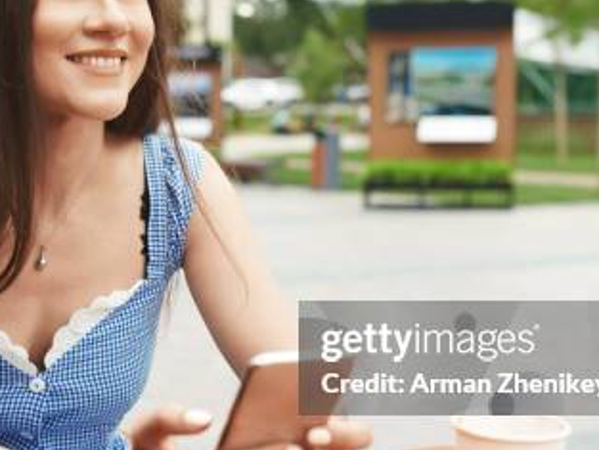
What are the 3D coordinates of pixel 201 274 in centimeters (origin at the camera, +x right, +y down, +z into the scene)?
(-15, 8, 178)

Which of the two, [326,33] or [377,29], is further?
[326,33]

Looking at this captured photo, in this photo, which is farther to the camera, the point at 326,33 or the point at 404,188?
the point at 326,33

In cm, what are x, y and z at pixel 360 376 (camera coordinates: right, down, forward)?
(6, 16, 121)

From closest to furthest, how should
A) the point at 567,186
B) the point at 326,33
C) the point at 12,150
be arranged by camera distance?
the point at 12,150 < the point at 567,186 < the point at 326,33

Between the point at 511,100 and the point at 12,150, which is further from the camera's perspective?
the point at 511,100

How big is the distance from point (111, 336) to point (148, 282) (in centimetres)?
11

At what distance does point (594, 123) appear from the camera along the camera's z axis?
28.3 meters

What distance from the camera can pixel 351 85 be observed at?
52.0m

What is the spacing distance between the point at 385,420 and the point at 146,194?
3.23m

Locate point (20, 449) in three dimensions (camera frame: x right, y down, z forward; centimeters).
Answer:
(-40, 32, 159)

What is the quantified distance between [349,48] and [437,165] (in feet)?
40.1

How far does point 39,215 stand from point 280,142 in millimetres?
31175

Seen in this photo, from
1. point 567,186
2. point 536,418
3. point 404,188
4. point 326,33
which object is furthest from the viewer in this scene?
point 326,33

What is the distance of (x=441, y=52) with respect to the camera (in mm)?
15406

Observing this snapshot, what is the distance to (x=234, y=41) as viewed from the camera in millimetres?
50679

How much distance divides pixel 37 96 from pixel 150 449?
604 millimetres

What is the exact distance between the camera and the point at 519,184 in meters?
18.6

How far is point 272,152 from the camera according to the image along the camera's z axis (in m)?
27.3

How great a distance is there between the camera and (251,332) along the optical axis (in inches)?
68.2

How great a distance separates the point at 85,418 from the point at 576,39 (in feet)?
67.1

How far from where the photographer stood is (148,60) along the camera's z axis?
1746 mm

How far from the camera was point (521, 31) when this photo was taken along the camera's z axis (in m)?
28.3
